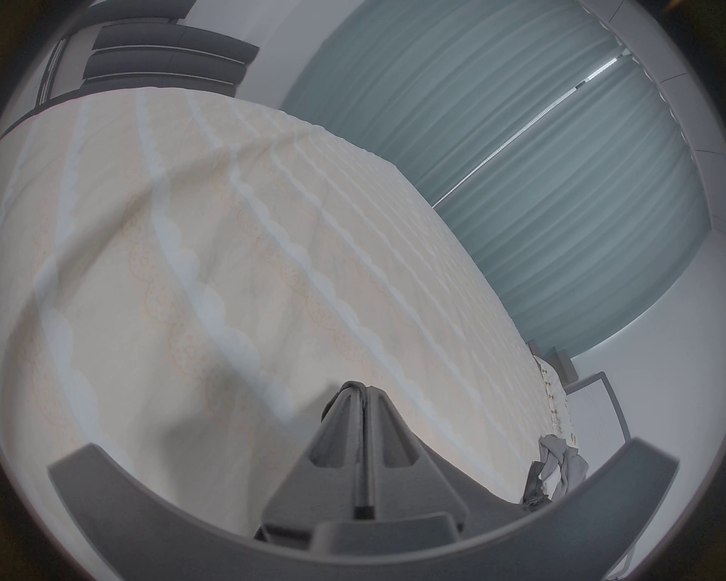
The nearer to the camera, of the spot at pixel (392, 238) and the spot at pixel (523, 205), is the spot at pixel (392, 238).
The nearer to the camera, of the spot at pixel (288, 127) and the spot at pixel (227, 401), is the spot at pixel (227, 401).
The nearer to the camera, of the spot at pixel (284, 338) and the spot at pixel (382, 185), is the spot at pixel (284, 338).
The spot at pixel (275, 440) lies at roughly 7.3 centimetres from the camera.
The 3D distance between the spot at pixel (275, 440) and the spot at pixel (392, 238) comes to 28.0 centimetres.
